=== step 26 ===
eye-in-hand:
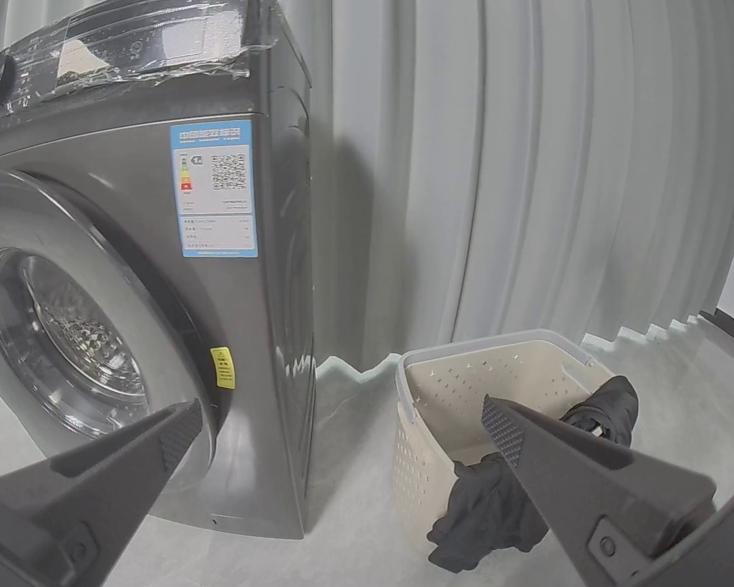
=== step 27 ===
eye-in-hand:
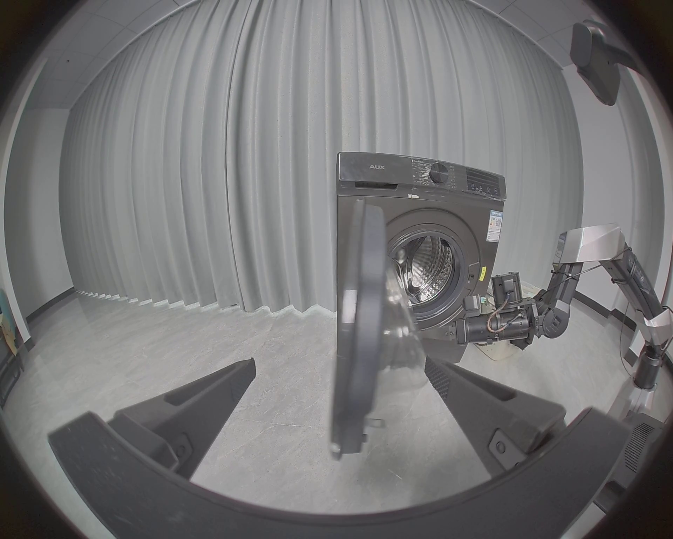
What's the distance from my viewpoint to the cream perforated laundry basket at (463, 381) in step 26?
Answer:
60.6 cm.
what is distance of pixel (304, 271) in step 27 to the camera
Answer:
112.0 cm.
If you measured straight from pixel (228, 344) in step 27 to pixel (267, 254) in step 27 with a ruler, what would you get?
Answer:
56.3 cm.
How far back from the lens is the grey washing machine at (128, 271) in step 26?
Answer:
19.3 cm.
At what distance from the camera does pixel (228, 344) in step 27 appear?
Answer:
87.6 cm.
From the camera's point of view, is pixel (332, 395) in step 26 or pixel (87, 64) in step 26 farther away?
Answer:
Pixel (332, 395) in step 26.
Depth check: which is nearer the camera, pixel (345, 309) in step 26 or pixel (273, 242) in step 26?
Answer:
Pixel (273, 242) in step 26.
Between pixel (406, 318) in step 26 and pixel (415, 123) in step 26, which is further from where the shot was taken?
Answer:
Pixel (406, 318) in step 26.
